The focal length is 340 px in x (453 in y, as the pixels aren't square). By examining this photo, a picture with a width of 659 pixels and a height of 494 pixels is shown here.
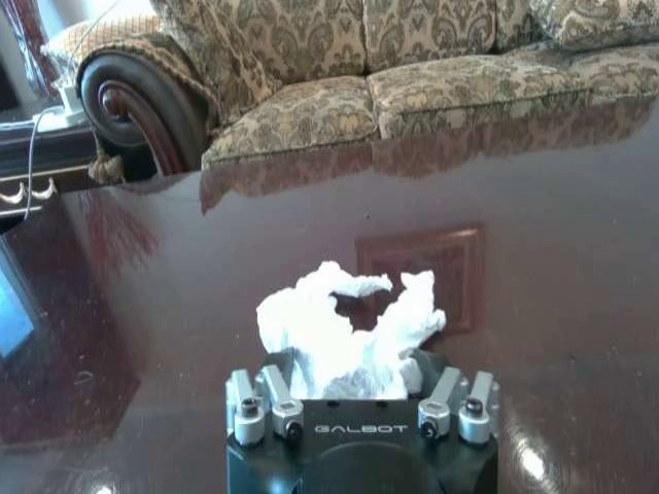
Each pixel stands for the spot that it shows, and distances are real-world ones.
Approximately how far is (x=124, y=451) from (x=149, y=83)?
0.932m

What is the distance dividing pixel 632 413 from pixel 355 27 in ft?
4.635

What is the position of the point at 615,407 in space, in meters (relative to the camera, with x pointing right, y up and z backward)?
(0.174, -0.071, -0.205)

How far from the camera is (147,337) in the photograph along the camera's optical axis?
0.311 meters

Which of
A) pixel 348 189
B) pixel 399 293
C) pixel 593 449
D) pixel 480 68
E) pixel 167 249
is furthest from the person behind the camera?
pixel 480 68

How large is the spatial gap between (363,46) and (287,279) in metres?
1.252

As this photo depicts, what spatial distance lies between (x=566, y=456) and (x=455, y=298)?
0.399 feet

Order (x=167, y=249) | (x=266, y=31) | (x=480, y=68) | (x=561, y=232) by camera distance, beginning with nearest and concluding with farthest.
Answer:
1. (x=561, y=232)
2. (x=167, y=249)
3. (x=480, y=68)
4. (x=266, y=31)

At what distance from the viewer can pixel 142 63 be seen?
36.81 inches

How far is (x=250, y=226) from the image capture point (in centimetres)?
43.7

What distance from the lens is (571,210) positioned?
14.34 inches

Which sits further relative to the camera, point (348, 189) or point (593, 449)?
point (348, 189)

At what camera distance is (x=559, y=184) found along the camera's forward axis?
407 millimetres

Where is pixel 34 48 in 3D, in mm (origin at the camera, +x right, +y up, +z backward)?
(-1425, 731, -1586)

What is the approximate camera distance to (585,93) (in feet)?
2.938

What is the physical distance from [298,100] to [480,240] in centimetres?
87.9

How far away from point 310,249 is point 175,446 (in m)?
0.202

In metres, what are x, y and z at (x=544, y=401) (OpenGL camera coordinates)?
(0.135, -0.072, -0.214)

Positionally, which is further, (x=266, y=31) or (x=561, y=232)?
(x=266, y=31)

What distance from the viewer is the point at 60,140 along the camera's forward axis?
1.078 m

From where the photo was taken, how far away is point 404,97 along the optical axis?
3.136 feet

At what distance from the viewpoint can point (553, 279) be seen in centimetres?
29.3

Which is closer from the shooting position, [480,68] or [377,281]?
[377,281]
